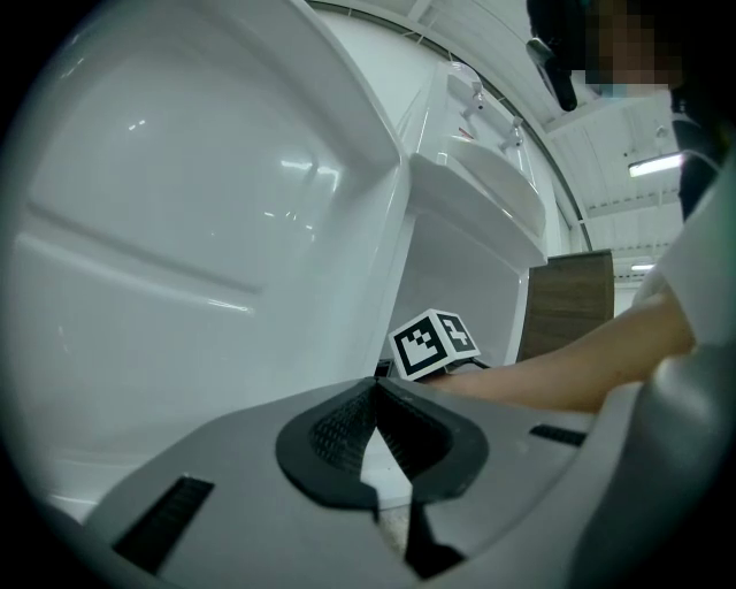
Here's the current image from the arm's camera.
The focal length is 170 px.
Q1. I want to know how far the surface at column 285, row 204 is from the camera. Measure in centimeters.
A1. 10.0 cm.

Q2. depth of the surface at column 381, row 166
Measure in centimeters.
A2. 13.9 cm.

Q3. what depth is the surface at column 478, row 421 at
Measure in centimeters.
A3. 5.4 cm.

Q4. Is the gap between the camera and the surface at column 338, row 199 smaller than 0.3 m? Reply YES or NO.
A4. YES.

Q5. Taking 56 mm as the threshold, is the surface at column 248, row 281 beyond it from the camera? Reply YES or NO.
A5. YES.

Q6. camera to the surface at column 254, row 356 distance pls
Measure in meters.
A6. 0.095 m.

